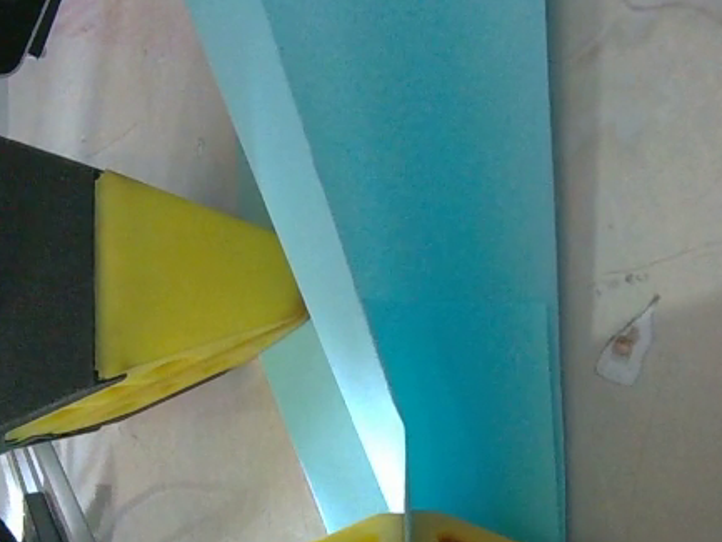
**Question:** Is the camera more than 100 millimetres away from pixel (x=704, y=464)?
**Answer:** no

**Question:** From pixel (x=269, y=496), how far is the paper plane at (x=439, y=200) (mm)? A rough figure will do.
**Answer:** 91 millimetres

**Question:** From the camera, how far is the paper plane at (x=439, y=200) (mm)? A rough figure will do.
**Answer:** 87 millimetres

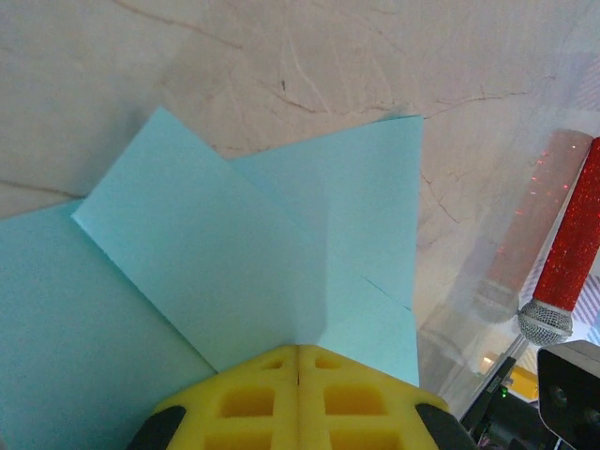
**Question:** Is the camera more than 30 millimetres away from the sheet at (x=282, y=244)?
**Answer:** yes

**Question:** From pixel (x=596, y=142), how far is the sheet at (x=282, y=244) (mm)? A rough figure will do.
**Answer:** 456 millimetres

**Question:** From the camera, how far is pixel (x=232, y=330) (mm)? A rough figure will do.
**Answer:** 74 millimetres

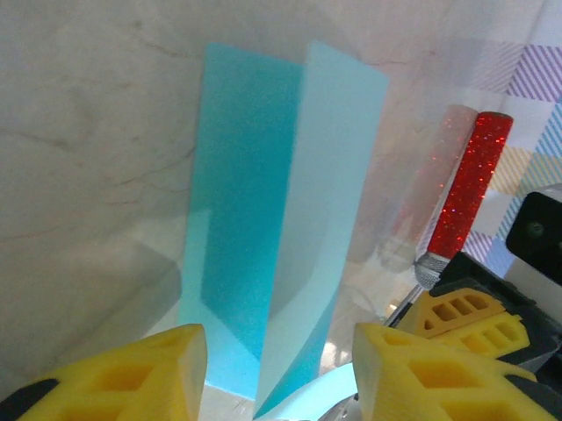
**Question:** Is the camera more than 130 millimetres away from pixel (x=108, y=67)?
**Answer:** no

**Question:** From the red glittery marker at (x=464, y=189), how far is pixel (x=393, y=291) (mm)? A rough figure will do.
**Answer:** 156 millimetres

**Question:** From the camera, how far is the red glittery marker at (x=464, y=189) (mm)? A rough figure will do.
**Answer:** 423 millimetres

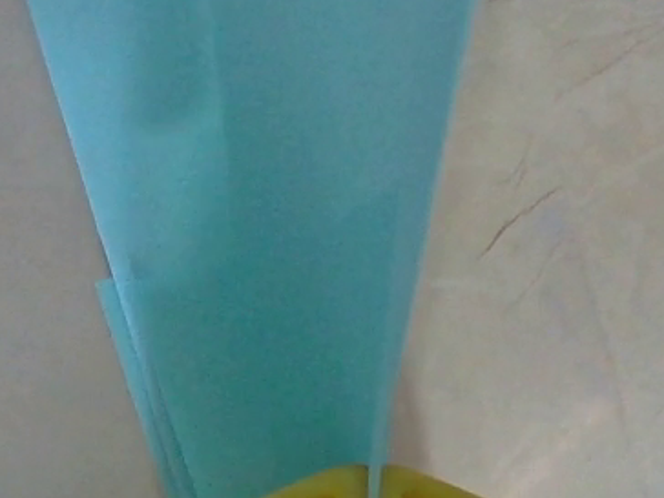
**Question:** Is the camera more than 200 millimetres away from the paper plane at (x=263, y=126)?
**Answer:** no

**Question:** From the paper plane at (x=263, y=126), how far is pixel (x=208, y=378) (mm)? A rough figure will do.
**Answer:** 36 millimetres

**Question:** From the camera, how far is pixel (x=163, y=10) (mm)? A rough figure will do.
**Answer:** 103 millimetres

